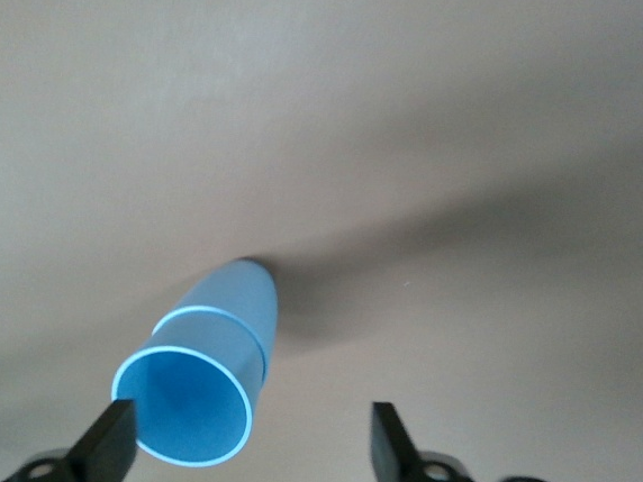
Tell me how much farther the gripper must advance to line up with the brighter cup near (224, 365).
4.8 cm.
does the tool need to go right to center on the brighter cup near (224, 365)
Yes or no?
No.
